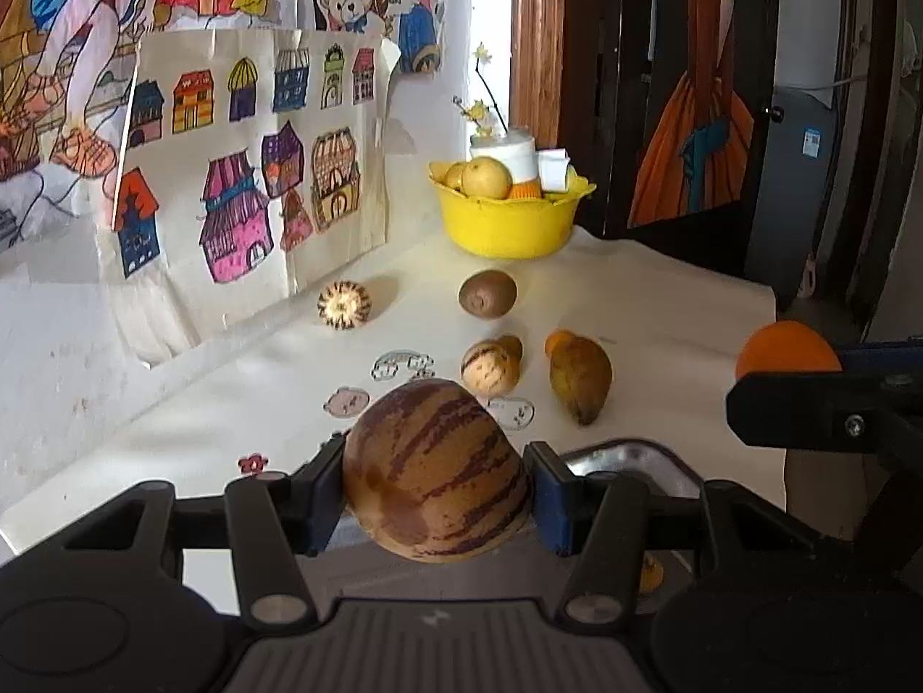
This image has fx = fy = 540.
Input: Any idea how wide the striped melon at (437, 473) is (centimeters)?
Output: ~4.4cm
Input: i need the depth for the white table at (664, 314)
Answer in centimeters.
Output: ~57.7cm
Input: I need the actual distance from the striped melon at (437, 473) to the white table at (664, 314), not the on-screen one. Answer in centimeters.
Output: ~52.6cm
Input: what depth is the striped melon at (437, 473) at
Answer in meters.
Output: ~0.122m
